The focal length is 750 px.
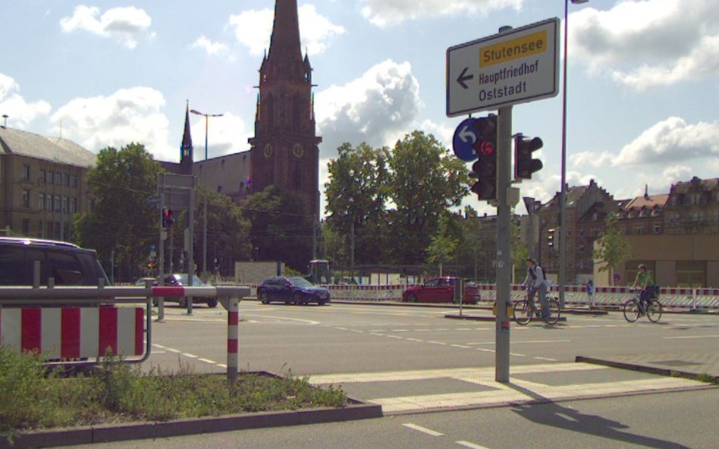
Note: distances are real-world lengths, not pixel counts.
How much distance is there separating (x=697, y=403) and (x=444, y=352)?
14.5ft

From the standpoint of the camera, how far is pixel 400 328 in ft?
56.0

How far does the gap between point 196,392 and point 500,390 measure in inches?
145

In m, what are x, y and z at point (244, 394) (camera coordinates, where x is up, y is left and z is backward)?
(-1.74, 1.22, -7.77)

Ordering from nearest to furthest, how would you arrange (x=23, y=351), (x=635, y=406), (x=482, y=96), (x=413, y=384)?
1. (x=23, y=351)
2. (x=635, y=406)
3. (x=413, y=384)
4. (x=482, y=96)

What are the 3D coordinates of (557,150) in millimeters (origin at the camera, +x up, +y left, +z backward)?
(2812, -7798, -31845)

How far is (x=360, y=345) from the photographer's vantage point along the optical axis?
13.2 metres

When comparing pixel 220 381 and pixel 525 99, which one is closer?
pixel 220 381

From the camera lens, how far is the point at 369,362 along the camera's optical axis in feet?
36.0

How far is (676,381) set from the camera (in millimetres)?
10617

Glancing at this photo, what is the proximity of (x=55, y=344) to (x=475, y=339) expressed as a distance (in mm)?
9699

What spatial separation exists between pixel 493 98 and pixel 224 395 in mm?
5488

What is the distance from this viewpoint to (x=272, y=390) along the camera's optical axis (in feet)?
25.3

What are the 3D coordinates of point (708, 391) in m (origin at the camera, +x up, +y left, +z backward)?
(-2.02, -4.27, -9.93)

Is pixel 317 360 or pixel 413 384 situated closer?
pixel 413 384

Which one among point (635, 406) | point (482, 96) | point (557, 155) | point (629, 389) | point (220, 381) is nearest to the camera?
point (220, 381)

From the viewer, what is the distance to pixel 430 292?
39.0 m

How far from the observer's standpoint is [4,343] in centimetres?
693

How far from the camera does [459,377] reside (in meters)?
9.91

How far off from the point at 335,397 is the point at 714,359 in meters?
7.51

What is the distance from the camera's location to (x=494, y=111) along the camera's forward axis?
410 inches

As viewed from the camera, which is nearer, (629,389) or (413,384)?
(413,384)

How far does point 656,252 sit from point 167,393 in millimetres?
51353
